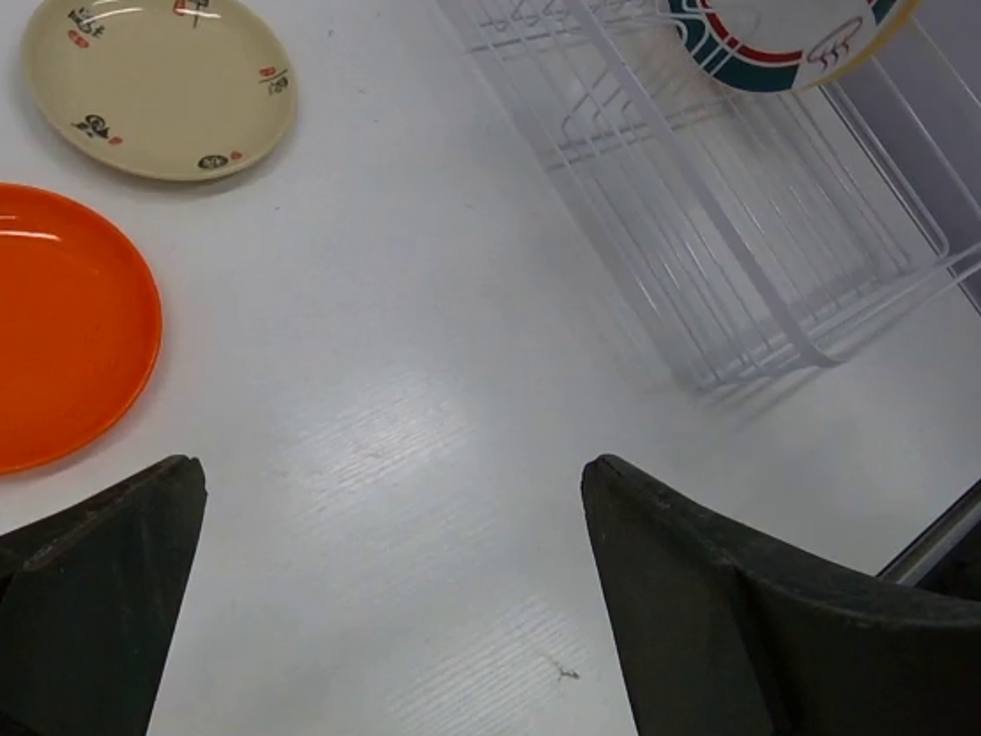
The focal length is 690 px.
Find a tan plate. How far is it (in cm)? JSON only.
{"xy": [154, 71], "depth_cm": 41.1}
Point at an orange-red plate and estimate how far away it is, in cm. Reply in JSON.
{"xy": [4, 306], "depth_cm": 33.6}
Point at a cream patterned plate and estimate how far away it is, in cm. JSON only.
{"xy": [775, 22], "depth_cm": 49.6}
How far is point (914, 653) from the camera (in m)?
0.049
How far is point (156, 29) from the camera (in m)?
0.420
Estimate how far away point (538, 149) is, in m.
0.498
